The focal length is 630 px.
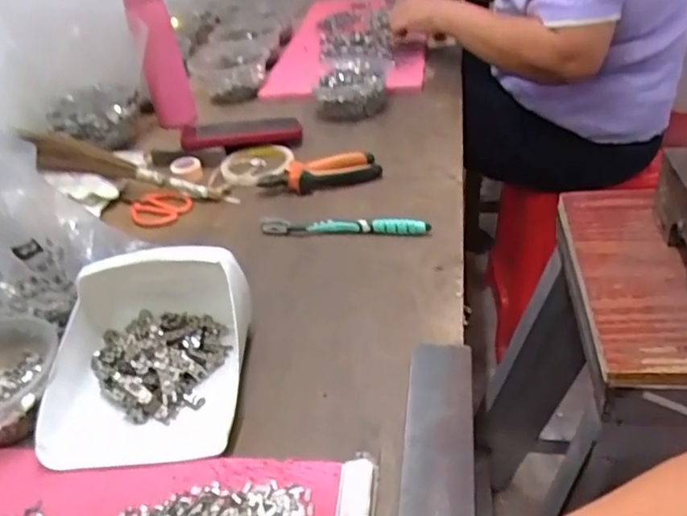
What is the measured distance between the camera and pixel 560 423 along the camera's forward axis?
132.8 cm

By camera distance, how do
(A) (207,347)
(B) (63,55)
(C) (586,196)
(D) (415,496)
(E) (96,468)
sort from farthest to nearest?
(B) (63,55) → (C) (586,196) → (A) (207,347) → (E) (96,468) → (D) (415,496)

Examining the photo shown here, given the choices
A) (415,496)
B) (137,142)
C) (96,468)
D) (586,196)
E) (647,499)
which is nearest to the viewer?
(647,499)

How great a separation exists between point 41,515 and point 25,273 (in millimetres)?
216

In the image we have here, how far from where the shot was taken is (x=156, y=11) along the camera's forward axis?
2.941 feet

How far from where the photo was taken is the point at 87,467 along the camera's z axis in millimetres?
461

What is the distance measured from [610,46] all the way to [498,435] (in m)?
0.653

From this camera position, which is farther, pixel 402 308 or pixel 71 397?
pixel 402 308

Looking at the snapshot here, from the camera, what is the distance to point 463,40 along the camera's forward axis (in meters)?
1.050

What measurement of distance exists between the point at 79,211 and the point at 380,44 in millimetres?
707

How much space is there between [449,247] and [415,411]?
222 mm

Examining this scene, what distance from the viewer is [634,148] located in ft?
3.740

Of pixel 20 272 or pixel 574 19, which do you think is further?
pixel 574 19

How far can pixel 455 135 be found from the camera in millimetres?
869

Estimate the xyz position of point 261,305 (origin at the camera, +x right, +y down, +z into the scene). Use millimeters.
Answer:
(-77, 44, 593)

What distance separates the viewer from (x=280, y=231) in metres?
0.698

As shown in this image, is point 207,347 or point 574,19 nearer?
point 207,347

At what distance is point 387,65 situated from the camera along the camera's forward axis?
1031 millimetres

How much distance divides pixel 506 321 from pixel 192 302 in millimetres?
1011

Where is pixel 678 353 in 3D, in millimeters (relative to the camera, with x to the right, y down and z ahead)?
(288, 82, 542)

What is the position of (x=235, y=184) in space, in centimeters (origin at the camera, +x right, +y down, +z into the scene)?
(-14.1, -9.6, 82.3)

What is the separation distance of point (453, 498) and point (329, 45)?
2.934 ft

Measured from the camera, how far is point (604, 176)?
1.188 metres
